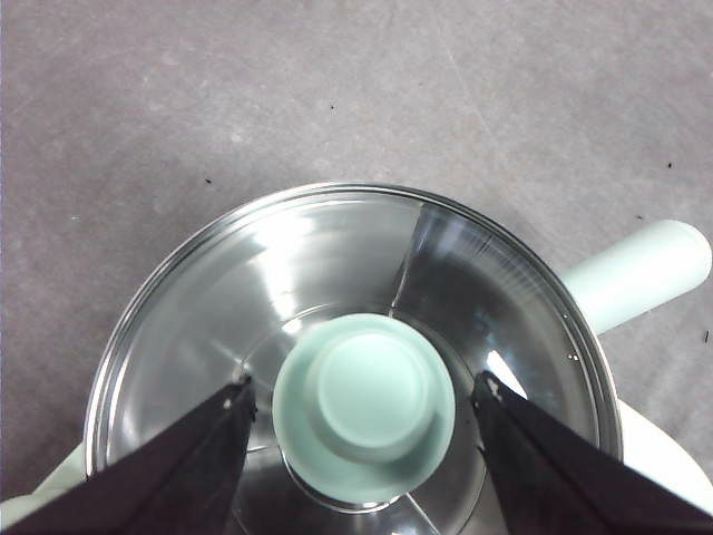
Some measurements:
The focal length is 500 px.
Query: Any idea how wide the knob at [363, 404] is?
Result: Around 4.9 cm across.
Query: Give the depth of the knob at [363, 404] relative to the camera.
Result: It's about 11.5 cm away.
